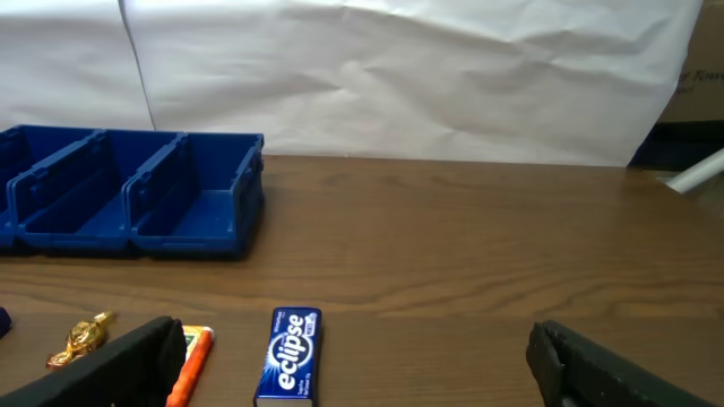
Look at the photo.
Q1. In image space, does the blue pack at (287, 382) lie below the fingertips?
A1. Yes

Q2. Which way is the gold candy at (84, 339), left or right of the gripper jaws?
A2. Left

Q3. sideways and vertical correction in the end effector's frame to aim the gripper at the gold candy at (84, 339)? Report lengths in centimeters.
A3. Left: 20.6 cm; down: 14.1 cm

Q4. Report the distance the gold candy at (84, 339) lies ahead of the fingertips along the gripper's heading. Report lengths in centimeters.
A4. 11.5 cm

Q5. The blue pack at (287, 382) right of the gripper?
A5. No

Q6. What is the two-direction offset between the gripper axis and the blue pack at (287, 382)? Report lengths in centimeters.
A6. Left: 4.8 cm; down: 13.8 cm

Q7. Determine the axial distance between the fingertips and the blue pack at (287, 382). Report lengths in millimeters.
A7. 81 mm

